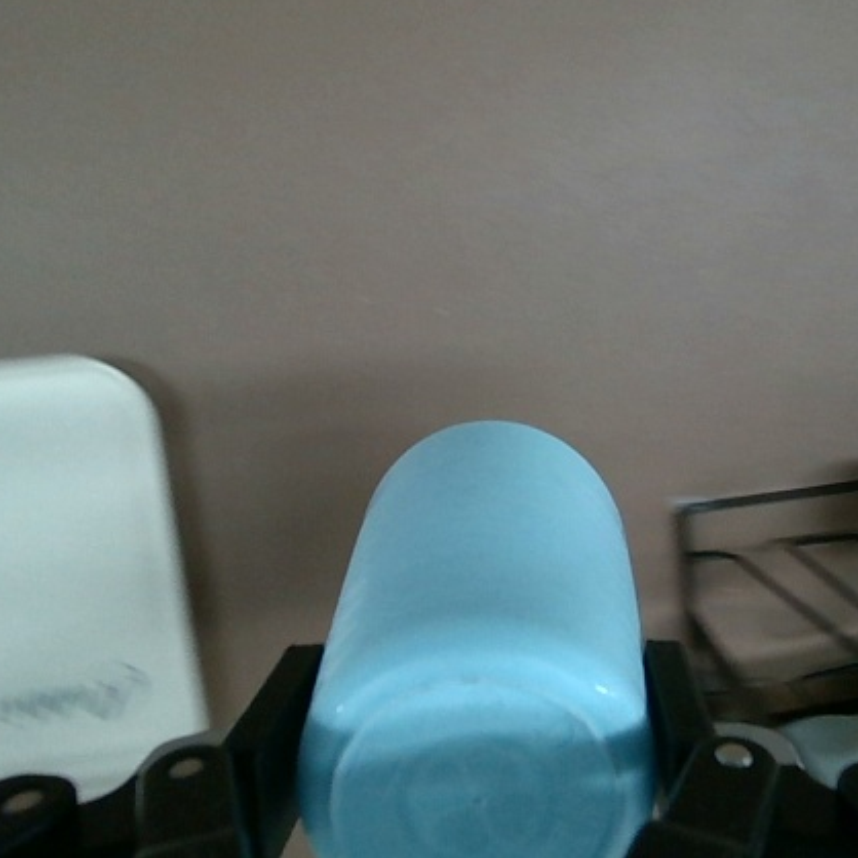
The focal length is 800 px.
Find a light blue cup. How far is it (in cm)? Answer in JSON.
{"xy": [477, 727], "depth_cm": 11.4}
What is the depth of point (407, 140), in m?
0.385
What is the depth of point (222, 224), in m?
0.380
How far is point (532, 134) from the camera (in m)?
0.391
